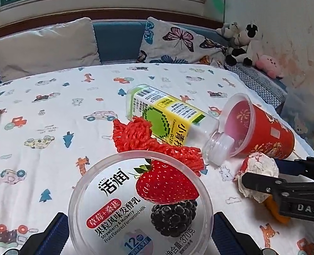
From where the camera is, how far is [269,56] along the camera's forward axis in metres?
1.140

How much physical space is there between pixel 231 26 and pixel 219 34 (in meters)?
0.116

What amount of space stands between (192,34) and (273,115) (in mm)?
955

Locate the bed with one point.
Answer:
(13, 142)

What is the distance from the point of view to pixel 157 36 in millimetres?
1109

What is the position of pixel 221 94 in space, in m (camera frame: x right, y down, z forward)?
(0.154, -0.082, 0.445)

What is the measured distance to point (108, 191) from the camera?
109 mm

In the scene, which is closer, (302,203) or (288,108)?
(302,203)

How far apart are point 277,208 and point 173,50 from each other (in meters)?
1.109

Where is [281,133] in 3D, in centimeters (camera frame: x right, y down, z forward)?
(18.2, 0.1, 24.3)

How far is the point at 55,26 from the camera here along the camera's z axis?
35.41 inches

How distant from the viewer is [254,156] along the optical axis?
215 mm

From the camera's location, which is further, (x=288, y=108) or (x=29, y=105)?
(x=288, y=108)

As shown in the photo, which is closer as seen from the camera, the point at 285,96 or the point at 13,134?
the point at 13,134

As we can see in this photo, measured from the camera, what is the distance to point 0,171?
19.8 cm

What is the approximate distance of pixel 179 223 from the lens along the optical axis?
0.332 ft

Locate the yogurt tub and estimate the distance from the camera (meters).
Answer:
(141, 218), 0.100 meters

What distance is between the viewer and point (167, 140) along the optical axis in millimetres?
264

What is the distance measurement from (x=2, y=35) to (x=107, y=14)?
81.1cm
